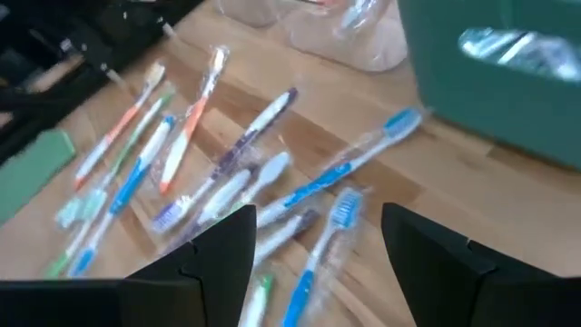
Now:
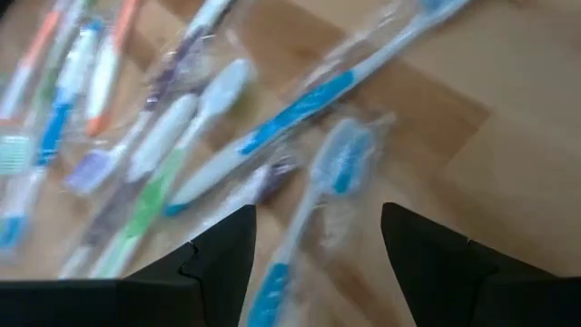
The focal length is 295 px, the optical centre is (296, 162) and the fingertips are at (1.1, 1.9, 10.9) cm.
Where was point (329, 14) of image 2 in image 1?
[336, 132]
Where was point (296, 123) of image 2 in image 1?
[318, 190]
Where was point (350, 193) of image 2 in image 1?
[350, 230]
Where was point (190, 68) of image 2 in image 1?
[247, 154]
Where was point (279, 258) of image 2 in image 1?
[307, 268]
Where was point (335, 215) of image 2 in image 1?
[342, 243]
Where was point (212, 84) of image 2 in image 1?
[266, 165]
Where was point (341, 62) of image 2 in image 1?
[344, 158]
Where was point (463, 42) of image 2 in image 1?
[408, 154]
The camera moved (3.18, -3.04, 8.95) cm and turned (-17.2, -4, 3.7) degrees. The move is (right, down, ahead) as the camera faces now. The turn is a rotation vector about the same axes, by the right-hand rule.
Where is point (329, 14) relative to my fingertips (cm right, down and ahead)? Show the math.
Match in image 1: (336, 132)
Lens distortion: small
Corrected for the turn = (336, 132) rotated by (17.2, 4, -3.7) degrees = (356, 32)
Parallax in x = 356 - 329 = 27 px
Pixels from centre = 356 - 296 = 60 px
Depth = (focal length · move right - pixels from centre · move ahead) / parallax = (295 · 3.18 - 60 · 8.95) / 27 = (938.1 - 537) / 27 = 401.1 / 27 = 14.9 cm
Right of the camera = (x - centre x) · depth / focal length = (329 - 296) · 14.9 / 295 = 1.7 cm
Down from the camera = (y - centre y) · depth / focal length = (14 - 162) · 14.9 / 295 = -7.5 cm
From the fingertips = (right, down, depth) - fingertips = (1.7, -7.5, 14.9) - (1.1, 1.9, 10.9) = (0.6, -9.4, 4.0) cm
Would closing now pinch that exact spot? no
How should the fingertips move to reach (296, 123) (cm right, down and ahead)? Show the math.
Match in image 1: (318, 190)
Lens distortion: small
Corrected for the turn = (318, 190) rotated by (17.2, 4, -3.7) degrees = (338, 98)
Parallax in x = 338 - 296 = 42 px
Pixels from centre = 338 - 296 = 42 px
Depth = (focal length · move right - pixels from centre · move ahead) / parallax = (295 · 3.18 - 42 · 8.95) / 42 = (938.1 - 375.9) / 42 = 562.2 / 42 = 13.4 cm
Right of the camera = (x - centre x) · depth / focal length = (296 - 296) · 13.4 / 295 = 0.0 cm
Down from the camera = (y - centre y) · depth / focal length = (123 - 162) · 13.4 / 295 = -1.8 cm
From the fingertips = (right, down, depth) - fingertips = (0.0, -1.8, 13.4) - (1.1, 1.9, 10.9) = (-1.1, -3.7, 2.5) cm
Would closing now pinch that exact spot? no
